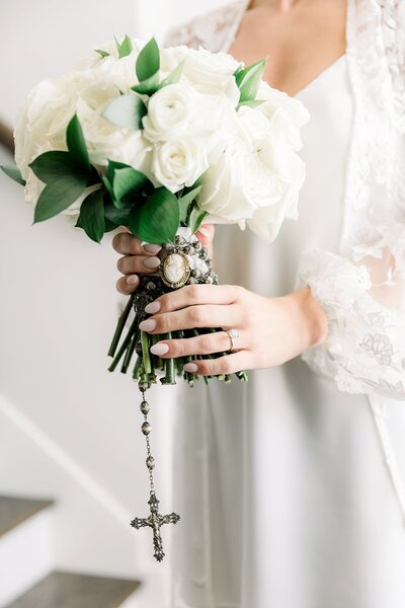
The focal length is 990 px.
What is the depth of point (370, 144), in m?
1.020
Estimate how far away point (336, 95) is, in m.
1.029
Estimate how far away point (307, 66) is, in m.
1.065
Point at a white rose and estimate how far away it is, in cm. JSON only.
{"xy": [253, 178], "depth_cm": 84.9}
